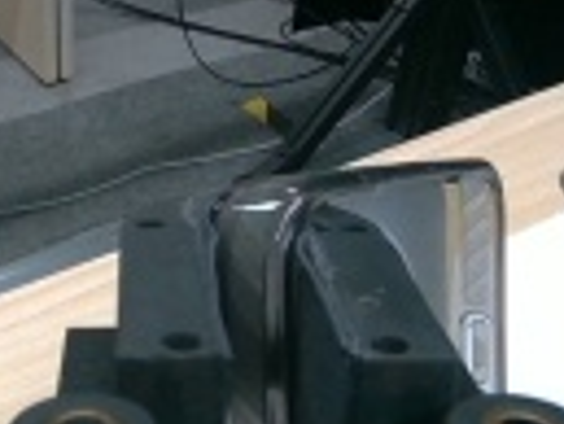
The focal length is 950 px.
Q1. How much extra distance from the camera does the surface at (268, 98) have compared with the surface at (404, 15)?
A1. 25.1 cm.

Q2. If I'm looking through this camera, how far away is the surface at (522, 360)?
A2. The surface at (522, 360) sits about 36.5 cm away.

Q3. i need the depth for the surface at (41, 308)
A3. I'd say 38.7 cm.

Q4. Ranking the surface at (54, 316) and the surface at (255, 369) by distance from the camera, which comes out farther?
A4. The surface at (54, 316), I'd say.

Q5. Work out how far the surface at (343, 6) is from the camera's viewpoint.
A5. Close to 161.9 cm.

